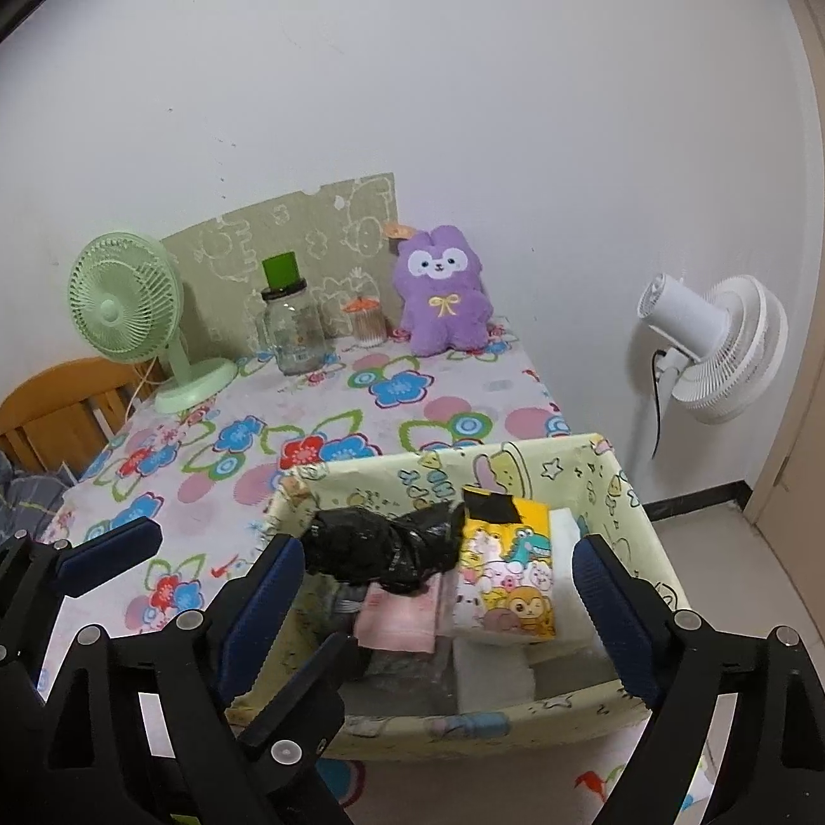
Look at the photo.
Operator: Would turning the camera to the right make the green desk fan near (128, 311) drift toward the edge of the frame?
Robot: yes
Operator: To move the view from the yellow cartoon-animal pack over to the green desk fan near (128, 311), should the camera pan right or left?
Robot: left
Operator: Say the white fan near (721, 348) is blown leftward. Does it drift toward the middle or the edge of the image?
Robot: the middle
